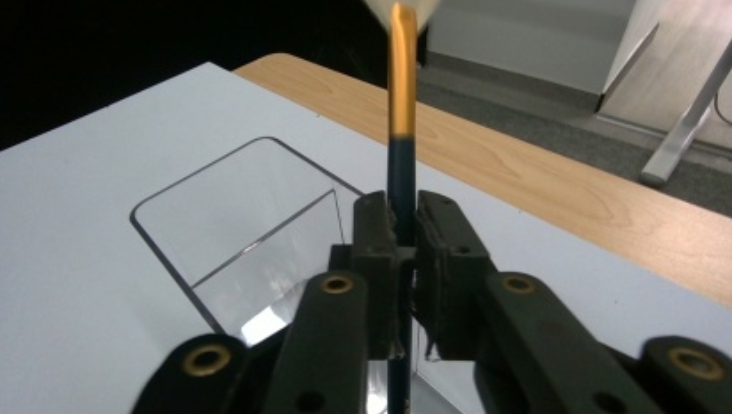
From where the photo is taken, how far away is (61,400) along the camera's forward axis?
189mm

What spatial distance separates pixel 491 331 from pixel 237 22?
108.1cm

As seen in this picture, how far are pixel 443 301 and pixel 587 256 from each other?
190mm

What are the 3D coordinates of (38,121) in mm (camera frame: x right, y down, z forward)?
(-605, -158, 706)

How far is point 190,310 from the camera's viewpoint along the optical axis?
0.725 ft

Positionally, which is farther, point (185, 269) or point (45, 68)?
point (45, 68)

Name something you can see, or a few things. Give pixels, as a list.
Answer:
- makeup brush [400,128]

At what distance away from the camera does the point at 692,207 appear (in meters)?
0.275

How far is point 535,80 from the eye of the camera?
153.2cm

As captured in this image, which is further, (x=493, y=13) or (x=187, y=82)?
(x=493, y=13)

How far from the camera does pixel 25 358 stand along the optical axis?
0.680 feet

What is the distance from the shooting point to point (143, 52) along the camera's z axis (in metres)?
0.810

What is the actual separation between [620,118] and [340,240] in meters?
1.635

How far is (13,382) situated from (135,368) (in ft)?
0.207

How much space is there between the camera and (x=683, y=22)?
198.8 cm

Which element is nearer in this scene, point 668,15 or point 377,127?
point 377,127

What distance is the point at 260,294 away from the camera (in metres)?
0.141

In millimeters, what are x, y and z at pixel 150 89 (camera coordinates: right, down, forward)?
(-238, -129, 423)
